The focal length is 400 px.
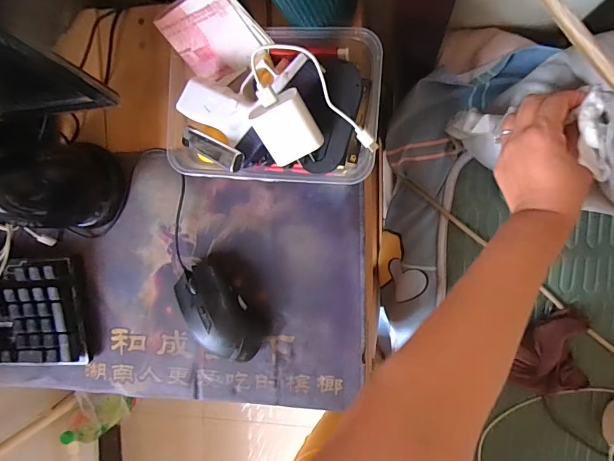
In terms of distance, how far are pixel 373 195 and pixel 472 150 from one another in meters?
0.178

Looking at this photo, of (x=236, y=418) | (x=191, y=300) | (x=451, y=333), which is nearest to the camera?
(x=451, y=333)

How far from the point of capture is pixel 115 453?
3.972 ft

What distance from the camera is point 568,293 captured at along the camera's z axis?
541mm

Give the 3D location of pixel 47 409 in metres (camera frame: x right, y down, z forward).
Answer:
(-0.587, 0.405, 0.944)

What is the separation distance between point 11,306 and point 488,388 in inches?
20.06

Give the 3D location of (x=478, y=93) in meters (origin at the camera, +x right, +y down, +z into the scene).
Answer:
(0.237, -0.188, 0.535)

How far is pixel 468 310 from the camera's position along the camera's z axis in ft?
0.977

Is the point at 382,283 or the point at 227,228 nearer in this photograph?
the point at 227,228

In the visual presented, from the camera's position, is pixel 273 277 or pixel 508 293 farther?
pixel 273 277

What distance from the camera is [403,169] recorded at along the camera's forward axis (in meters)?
0.581

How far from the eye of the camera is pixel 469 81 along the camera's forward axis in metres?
0.519

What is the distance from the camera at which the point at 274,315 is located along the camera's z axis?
44.6 cm

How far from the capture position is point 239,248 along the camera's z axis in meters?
0.452

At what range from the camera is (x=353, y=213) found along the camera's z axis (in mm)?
418

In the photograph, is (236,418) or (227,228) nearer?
(227,228)

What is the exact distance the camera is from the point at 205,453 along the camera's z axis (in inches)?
47.81

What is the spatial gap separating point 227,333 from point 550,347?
43.0 centimetres

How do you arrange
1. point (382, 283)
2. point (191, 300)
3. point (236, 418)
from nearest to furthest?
point (191, 300) → point (382, 283) → point (236, 418)

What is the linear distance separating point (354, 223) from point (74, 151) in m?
0.316

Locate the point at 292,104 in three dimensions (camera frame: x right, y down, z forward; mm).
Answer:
(-11, -104, 330)

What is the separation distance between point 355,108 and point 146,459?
4.216 feet

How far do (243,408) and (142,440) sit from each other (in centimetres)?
30.4
